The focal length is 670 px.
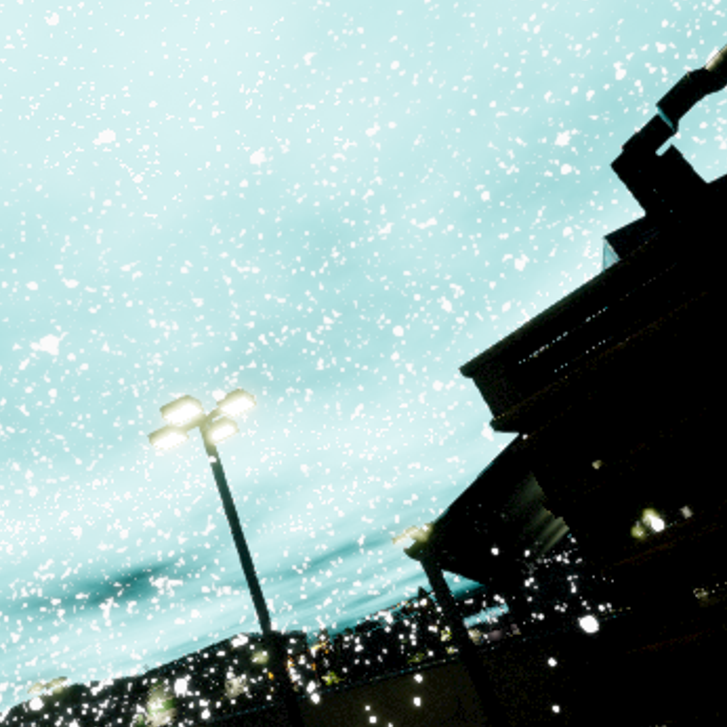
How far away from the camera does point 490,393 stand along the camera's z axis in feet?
6.78

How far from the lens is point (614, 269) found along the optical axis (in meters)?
1.91

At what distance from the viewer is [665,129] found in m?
1.67

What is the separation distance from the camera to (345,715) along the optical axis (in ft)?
63.2

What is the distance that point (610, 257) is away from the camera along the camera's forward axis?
55.5 feet

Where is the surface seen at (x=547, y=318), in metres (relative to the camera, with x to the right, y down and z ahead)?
(0.50, -0.12, 1.99)

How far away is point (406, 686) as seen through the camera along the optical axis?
62.9 ft

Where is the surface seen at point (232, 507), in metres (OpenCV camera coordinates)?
(-2.78, 3.01, 13.62)

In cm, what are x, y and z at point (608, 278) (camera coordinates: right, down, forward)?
(63, -22, 191)

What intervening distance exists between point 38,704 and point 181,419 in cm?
607

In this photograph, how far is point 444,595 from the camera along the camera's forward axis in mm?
11961

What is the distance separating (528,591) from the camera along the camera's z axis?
3070 inches

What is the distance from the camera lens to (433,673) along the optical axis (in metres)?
19.1
